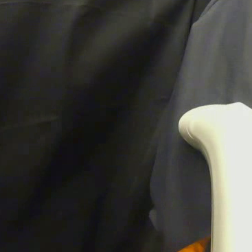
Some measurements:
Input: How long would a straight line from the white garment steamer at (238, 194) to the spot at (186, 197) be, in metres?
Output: Approx. 0.155m
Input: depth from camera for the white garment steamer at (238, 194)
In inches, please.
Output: Approx. 4.3in
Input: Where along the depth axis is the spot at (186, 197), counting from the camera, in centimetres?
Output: Approx. 25.3cm
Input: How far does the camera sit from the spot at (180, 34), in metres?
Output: Approx. 1.044m
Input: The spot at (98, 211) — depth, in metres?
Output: Approx. 0.879m
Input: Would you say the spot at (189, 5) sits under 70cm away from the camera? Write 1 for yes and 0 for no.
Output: 0
